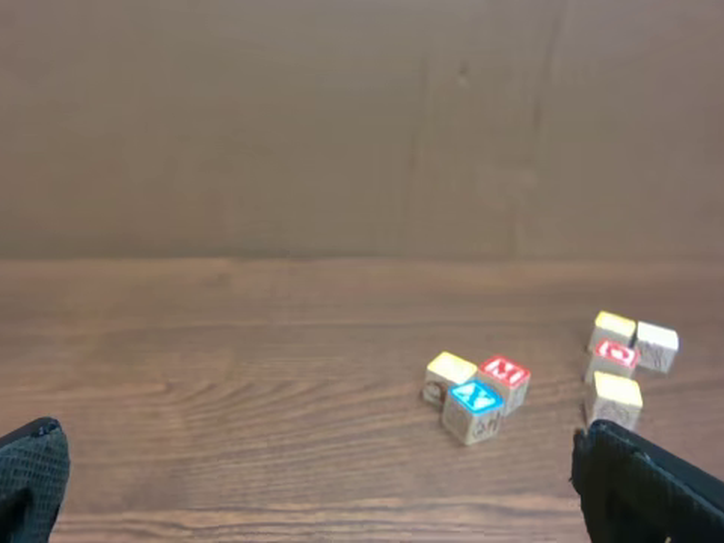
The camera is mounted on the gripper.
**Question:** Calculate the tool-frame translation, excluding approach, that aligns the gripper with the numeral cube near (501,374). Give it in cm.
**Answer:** Right: 14 centimeters; down: 16 centimeters.

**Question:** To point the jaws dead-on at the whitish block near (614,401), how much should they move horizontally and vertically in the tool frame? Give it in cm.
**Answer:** Right: 22 centimeters; down: 17 centimeters.

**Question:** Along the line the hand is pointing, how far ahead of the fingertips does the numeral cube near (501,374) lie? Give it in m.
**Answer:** 0.23 meters.

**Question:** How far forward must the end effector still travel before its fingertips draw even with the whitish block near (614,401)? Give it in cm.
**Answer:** 21 centimeters.

